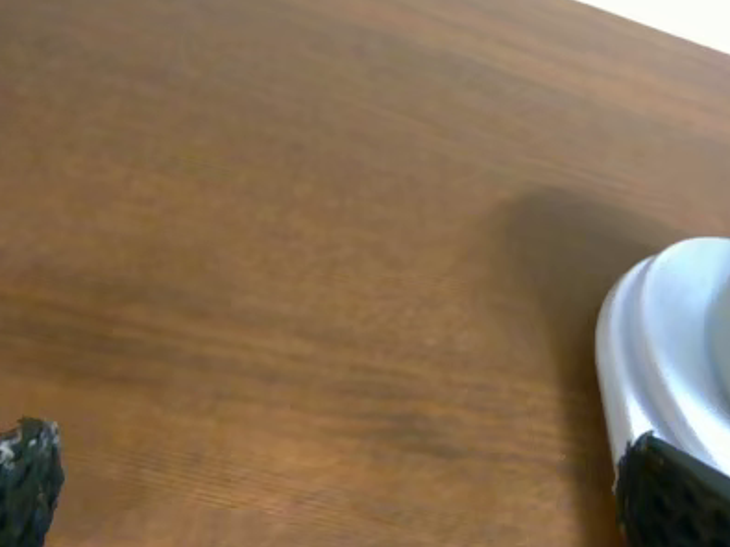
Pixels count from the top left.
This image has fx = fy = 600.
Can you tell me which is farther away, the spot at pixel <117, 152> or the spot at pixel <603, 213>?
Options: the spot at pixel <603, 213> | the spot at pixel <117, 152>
the spot at pixel <603, 213>
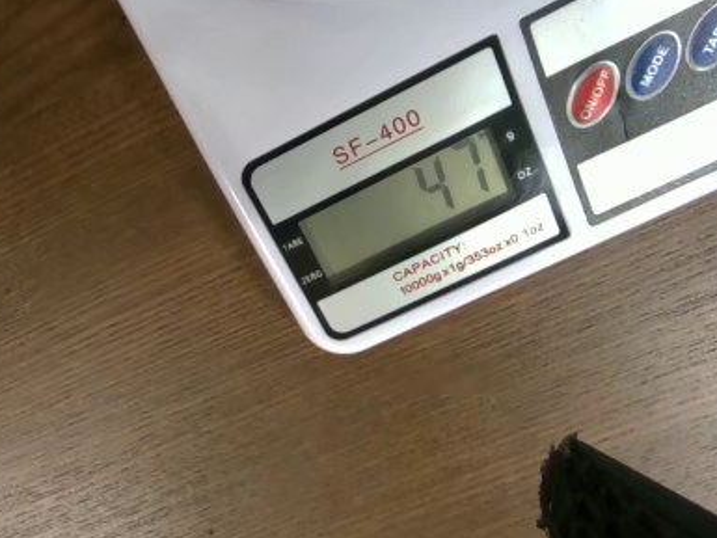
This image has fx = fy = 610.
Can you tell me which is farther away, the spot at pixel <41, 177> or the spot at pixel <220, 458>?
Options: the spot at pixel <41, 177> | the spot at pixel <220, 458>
the spot at pixel <220, 458>
